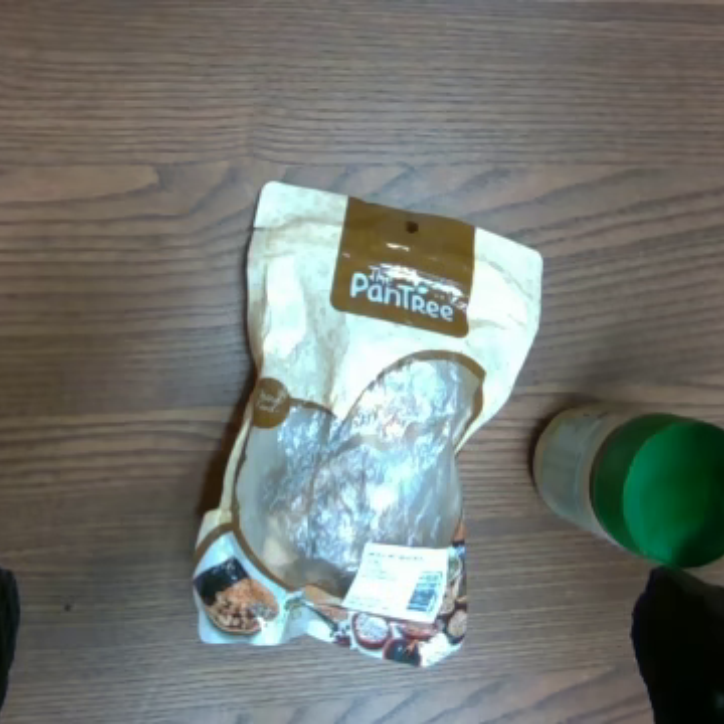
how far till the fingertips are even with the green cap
Around 15.4 centimetres to go.

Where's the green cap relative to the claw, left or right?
Easy: right.

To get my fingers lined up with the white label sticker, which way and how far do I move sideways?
Approximately 3.8 centimetres right.

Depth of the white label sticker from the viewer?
About 31.3 centimetres from the camera.

